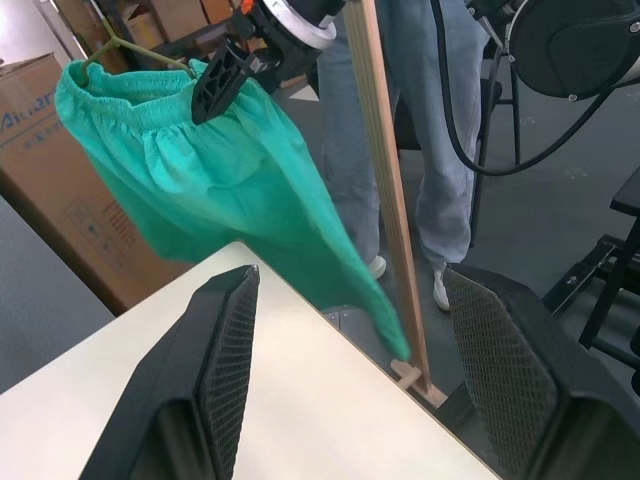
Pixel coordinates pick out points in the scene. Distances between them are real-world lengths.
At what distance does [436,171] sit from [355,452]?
741mm

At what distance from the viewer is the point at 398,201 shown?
701 mm

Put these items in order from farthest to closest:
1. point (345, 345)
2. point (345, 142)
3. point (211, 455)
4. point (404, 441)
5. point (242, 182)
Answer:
point (345, 142)
point (242, 182)
point (345, 345)
point (404, 441)
point (211, 455)

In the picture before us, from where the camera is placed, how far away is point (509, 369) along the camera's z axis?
0.072 m

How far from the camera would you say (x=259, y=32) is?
0.277 meters

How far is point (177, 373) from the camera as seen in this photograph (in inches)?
2.52

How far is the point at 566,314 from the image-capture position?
1097 mm

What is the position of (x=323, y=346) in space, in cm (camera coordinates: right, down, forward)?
(0.3, 8.4, 31.8)

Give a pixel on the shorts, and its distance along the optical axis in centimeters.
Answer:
[231, 190], 39.8 centimeters

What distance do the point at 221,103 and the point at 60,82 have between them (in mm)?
191

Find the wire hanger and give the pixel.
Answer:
(116, 41)

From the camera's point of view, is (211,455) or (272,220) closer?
(211,455)

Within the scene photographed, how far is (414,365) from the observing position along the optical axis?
3.422 feet

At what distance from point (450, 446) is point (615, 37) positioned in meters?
0.251

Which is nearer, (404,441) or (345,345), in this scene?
(404,441)

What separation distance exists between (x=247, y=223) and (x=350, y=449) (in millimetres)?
252

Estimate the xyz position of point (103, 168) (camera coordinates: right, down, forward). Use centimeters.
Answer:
(-23.1, -7.9, 41.8)

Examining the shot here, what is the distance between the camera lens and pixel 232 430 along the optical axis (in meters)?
0.076

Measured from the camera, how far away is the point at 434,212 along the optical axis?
100.0 cm
